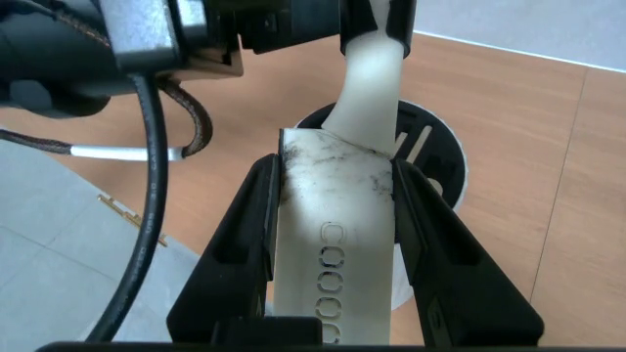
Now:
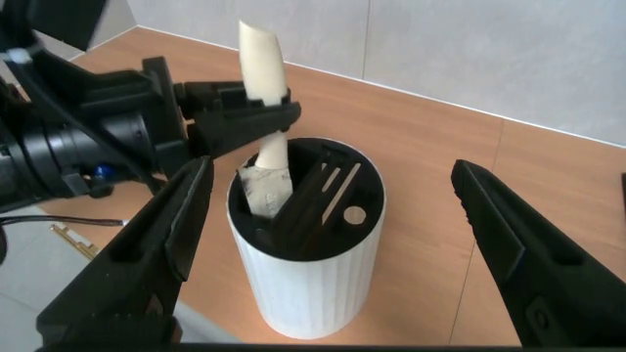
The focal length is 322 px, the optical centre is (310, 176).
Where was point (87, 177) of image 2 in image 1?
moved
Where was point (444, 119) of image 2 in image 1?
[511, 71]
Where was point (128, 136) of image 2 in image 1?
moved
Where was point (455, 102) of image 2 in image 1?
[526, 50]
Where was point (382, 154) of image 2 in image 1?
[438, 113]
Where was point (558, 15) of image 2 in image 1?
out of view
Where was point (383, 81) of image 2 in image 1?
[438, 30]
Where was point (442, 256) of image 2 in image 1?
[513, 229]
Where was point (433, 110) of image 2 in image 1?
[498, 60]
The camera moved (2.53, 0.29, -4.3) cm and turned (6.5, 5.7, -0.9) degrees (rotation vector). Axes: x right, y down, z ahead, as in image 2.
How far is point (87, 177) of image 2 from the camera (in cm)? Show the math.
In image 1: it moved, so can't triangulate
Estimated depth ≈ 22.5 cm
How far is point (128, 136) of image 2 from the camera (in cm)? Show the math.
In image 1: it moved, so can't triangulate
Estimated depth ≈ 21.6 cm
